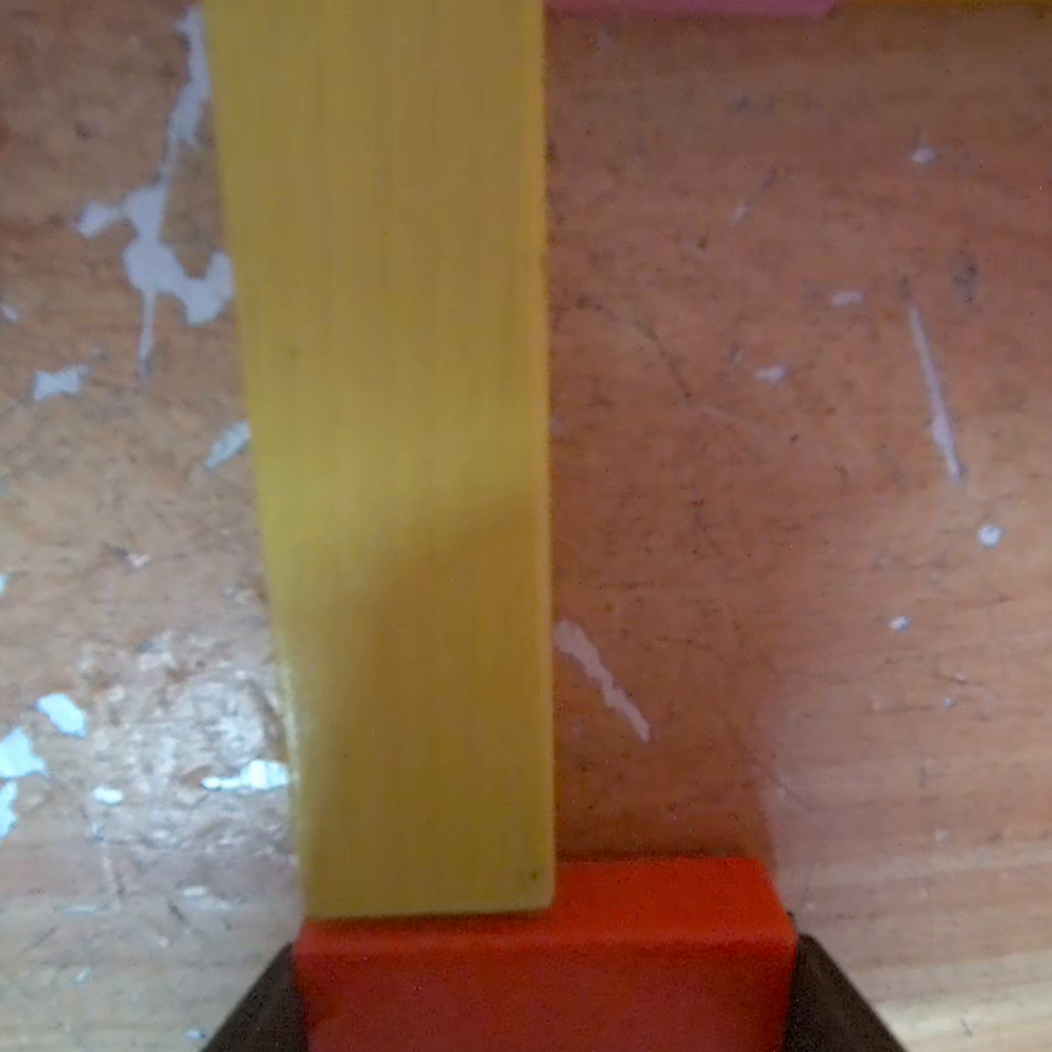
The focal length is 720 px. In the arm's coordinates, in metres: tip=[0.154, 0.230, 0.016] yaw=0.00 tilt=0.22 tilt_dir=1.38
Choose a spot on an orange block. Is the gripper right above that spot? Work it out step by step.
Orange block: at (588, 1018)
Where the gripper would land: (556, 984)
Error right in the picture ≈ 0.003 m
Error up in the picture ≈ 0.004 m
Picture right, in the arm's axes = (cos(yaw), sin(yaw)) = (cos(0.00), sin(0.00)) = (1.000, 0.000)
Picture up, in the arm's axes = (-sin(yaw), cos(yaw)) = (0.000, 1.000)
Move = error right * picture right + error up * picture up = 0.003 * (1.000, 0.000) + 0.004 * (0.000, 1.000) = (0.003, 0.004) m
Goal = tip + move = (0.154, 0.230) + (0.003, 0.004) = (0.157, 0.234) m
Distance to move = sqrt(0.003^2 + 0.004^2) = 0.005 m
Lined up (within 0.02 m)? 0.005 < 0.02, so yes
